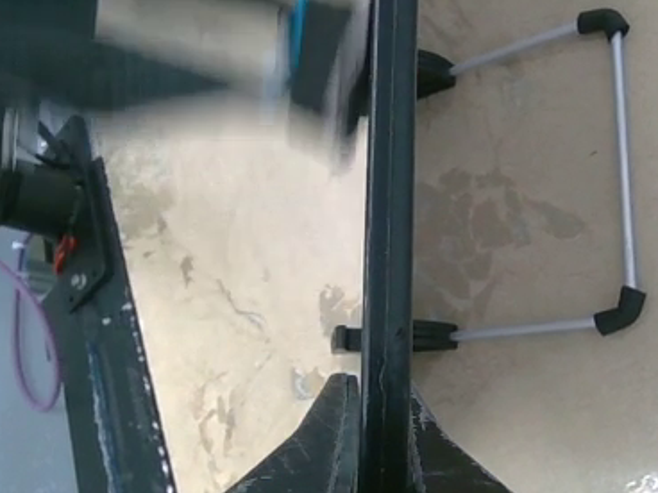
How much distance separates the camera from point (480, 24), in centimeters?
39.9 cm
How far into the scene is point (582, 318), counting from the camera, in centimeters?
31.4 cm
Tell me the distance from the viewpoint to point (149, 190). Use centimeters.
61.1 cm
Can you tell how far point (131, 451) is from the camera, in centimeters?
53.9 cm
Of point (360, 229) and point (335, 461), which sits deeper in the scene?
point (360, 229)
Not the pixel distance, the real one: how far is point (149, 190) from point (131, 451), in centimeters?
21.6 cm
